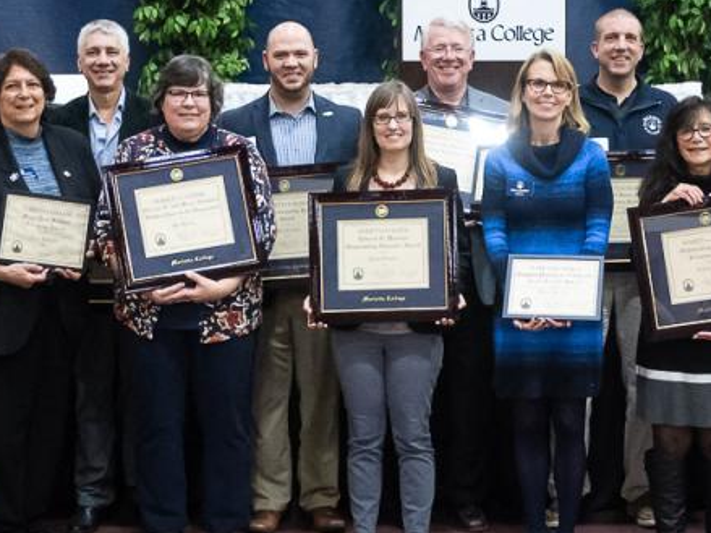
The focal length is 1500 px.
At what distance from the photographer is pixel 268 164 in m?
4.67

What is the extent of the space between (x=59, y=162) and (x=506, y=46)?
2.48m

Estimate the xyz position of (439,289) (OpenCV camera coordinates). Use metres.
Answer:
(0.23, 0.06, 4.11)

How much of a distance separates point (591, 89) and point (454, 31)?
533mm

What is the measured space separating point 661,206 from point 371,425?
3.39 ft

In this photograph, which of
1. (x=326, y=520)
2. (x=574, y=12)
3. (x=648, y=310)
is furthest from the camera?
(x=574, y=12)

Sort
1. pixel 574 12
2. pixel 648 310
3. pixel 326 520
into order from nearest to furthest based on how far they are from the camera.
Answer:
pixel 648 310
pixel 326 520
pixel 574 12

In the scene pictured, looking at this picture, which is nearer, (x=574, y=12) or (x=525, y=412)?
(x=525, y=412)

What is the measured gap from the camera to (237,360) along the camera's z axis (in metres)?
4.39

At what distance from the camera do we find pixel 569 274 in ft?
13.2

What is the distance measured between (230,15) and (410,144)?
9.46 ft

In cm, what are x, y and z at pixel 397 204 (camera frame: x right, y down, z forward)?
(12, -17, 410)

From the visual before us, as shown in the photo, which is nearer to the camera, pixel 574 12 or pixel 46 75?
pixel 46 75

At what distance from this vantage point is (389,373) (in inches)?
168

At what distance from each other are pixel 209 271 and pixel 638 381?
4.06ft

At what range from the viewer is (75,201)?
13.9ft

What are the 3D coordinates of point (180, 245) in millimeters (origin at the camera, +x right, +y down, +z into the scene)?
(-485, -60, 4176)

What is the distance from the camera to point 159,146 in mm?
4293

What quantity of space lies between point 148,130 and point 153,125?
197 mm

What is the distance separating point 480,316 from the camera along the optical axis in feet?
15.5

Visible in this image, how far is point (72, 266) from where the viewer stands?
4.24 m

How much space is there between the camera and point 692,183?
404 centimetres
